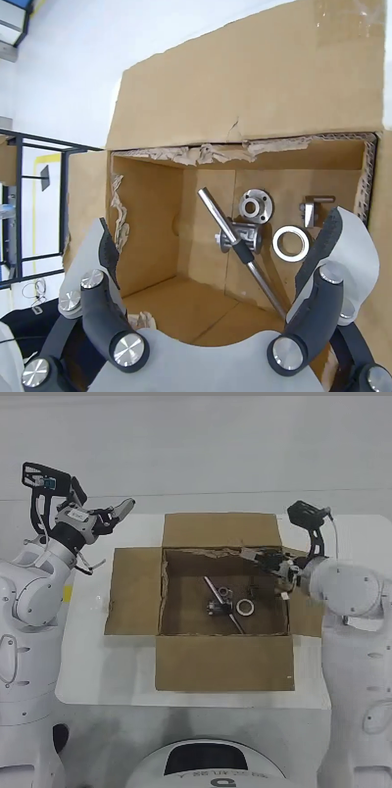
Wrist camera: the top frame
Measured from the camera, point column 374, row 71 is 12cm away.
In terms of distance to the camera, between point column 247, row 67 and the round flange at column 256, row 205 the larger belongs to the round flange at column 256, row 205.
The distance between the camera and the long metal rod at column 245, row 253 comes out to 29cm.
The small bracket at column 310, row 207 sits 26cm from the camera.
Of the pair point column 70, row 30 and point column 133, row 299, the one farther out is point column 70, row 30.
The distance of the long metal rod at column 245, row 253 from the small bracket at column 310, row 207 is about 11cm.
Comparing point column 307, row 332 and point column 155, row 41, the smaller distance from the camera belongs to point column 307, row 332.
